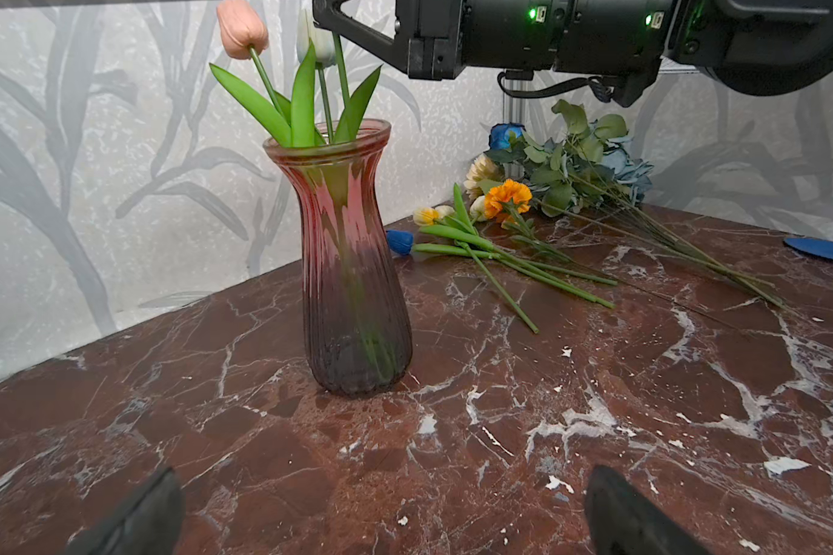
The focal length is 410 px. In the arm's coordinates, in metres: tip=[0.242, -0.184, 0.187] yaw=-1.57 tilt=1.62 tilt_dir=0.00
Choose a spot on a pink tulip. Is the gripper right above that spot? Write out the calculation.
Pink tulip: pixel (241, 28)
Where the gripper would land: below the picture
Gap right in the picture ≈ -0.088 m
Gap up in the picture ≈ 0.273 m
Picture right, in the arm's axes = (cos(yaw), sin(yaw)) = (cos(-1.57), sin(-1.57)) = (0.001, -1.000)
Picture up, in the arm's axes = (-sin(yaw), cos(yaw)) = (1.000, 0.001)
Move = gap right * picture right + gap up * picture up = -0.088 * (0.001, -1.000) + 0.273 * (1.000, 0.001) = (0.273, 0.088) m
Goal = tip + move = (0.242, -0.184) + (0.273, 0.088) = (0.515, -0.096) m
Distance to move = sqrt(0.273^2 + 0.088^2) = 0.287 m
Lined up (within 0.02 m)? 0.287 >= 0.02, so no
